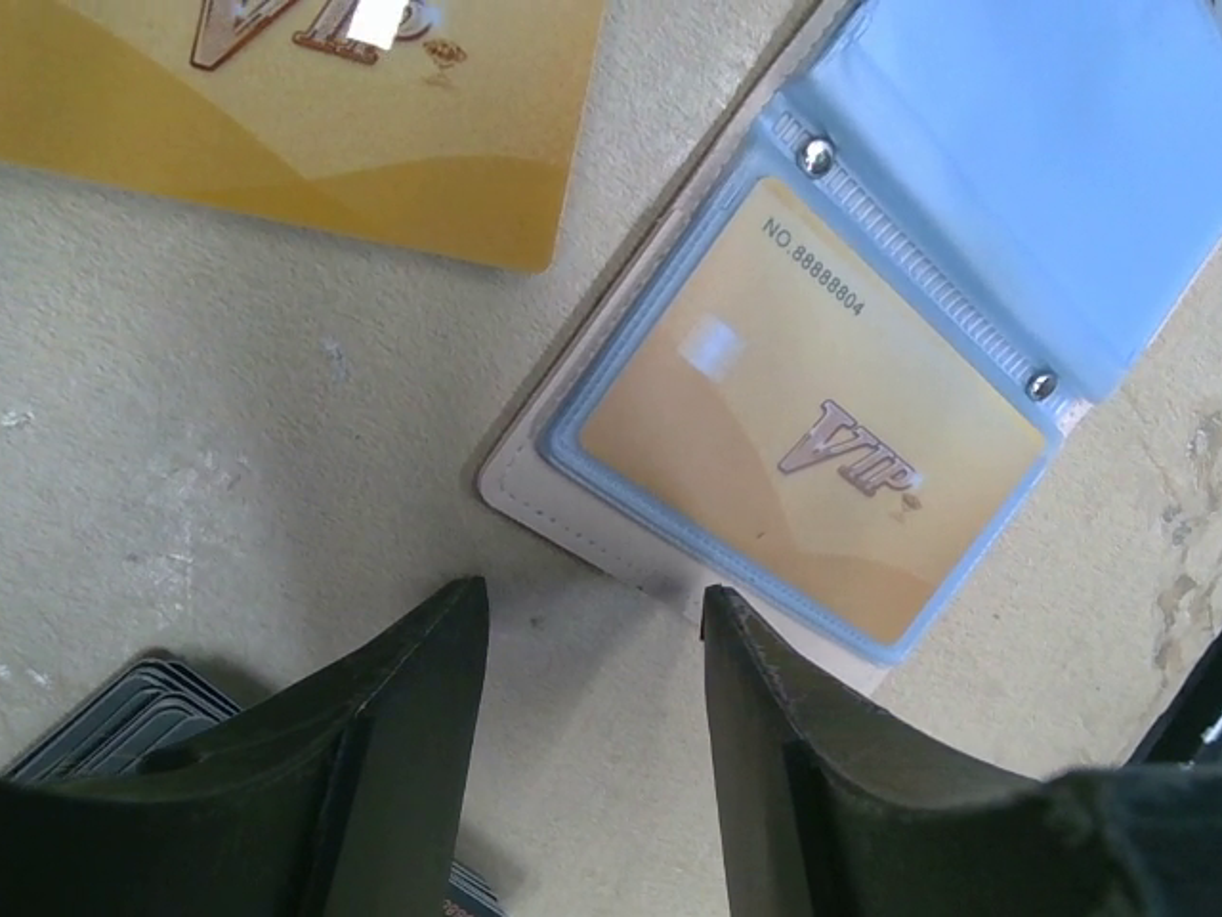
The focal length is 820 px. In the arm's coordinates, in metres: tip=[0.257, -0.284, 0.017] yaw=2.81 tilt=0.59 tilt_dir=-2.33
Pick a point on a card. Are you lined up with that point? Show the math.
Card: at (216, 104)
Going straight down, the gripper lands at: (581, 577)
Error right in the picture ~ -0.051 m
Error up in the picture ~ 0.081 m
Picture right, in the arm's axes = (cos(yaw), sin(yaw)) = (cos(2.81), sin(2.81)) = (-0.946, 0.326)
Picture up, in the arm's axes = (-sin(yaw), cos(yaw)) = (-0.326, -0.946)
Move = error right * picture right + error up * picture up = -0.051 * (-0.946, 0.326) + 0.081 * (-0.326, -0.946) = (0.022, -0.093) m
Goal = tip + move = (0.257, -0.284) + (0.022, -0.093) = (0.279, -0.377) m
Distance to move = sqrt(0.022**2 + (-0.093)**2) = 0.096 m
Lined up (within 0.02 m)? 0.096 >= 0.02, so no
